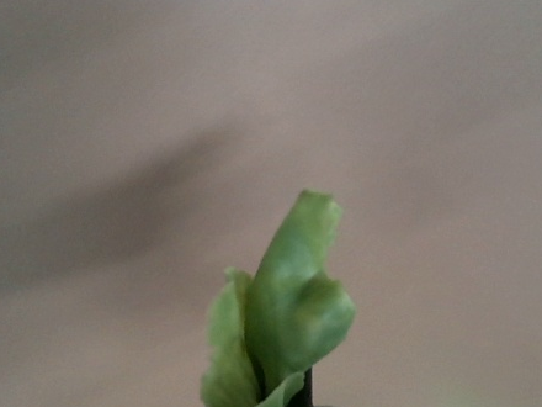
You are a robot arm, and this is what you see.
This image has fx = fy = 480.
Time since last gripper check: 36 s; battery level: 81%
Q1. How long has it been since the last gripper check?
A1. 36 seconds

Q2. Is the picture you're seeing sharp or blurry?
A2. It is rather soft and grainy, with no really crisp detail.

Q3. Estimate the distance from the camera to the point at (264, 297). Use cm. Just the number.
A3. 13.8

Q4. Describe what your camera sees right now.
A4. A curled, green leafy piece that looks like lettuce rises from the bottom edge of the view, with a small dark part beside its base. Behind it is a plain, pinkish-beige surface with a soft, dark shadow on the left.

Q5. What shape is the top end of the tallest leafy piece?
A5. It is a narrow, upright strip with a blunt, slightly rounded tip.

